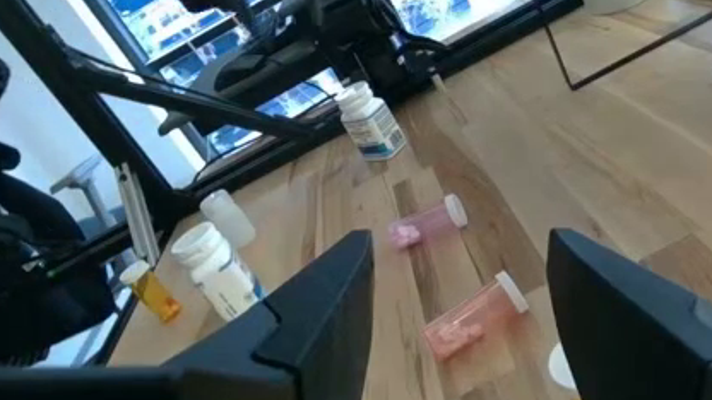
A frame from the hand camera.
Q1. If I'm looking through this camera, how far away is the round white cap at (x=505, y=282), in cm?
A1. 33.7cm.

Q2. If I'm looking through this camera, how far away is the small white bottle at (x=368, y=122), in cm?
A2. 59.3cm.

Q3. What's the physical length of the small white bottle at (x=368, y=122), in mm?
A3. 89mm.

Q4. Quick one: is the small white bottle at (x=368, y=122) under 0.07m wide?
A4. Yes.

